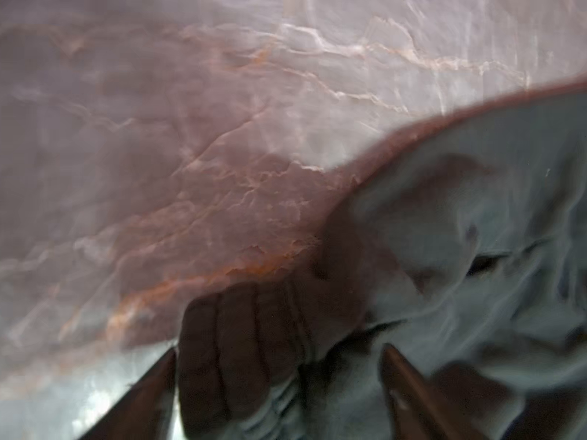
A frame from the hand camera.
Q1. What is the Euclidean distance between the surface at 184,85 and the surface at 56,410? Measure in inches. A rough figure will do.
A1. 5 inches

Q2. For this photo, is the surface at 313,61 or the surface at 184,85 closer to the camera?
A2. The surface at 184,85

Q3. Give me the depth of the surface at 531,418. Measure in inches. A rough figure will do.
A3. 7 inches

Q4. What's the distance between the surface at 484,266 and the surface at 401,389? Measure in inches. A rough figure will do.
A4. 5 inches

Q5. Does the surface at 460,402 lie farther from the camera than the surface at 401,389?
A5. Yes

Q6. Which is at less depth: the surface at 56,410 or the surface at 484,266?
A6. The surface at 56,410

